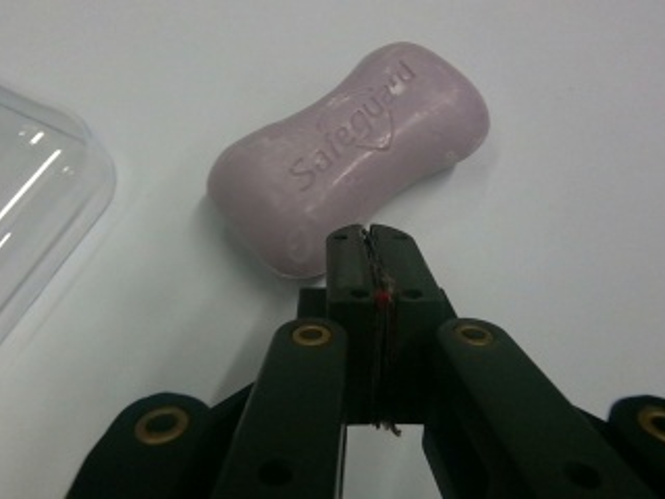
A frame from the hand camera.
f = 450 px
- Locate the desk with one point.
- (x=570, y=188)
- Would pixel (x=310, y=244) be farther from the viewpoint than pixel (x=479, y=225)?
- no
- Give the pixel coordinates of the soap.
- (x=352, y=156)
